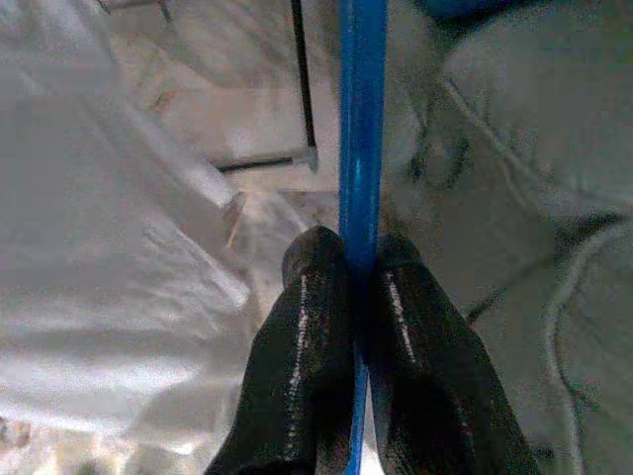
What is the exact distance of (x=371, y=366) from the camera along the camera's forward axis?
0.081 m

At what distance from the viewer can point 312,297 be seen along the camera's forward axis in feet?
0.221

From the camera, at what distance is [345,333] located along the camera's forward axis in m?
0.064

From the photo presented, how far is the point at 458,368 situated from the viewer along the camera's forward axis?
59mm

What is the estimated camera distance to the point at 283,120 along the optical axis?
0.846 meters

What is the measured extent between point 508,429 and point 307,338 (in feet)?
0.100

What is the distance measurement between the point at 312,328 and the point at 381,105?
4.3cm

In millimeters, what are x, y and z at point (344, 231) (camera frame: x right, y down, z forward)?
(6, 0, 83)

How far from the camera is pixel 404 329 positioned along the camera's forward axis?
0.210 feet

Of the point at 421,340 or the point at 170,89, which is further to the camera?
the point at 170,89

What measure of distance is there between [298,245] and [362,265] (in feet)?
0.050

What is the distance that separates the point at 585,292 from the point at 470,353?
205 millimetres

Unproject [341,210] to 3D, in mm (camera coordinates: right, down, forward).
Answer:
(5, -5, 85)

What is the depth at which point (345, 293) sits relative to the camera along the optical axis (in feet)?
0.234

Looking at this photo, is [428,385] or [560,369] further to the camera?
[560,369]

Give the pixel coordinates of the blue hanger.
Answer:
(361,149)

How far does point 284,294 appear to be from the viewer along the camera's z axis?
0.072 m

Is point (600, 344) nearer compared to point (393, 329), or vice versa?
point (393, 329)
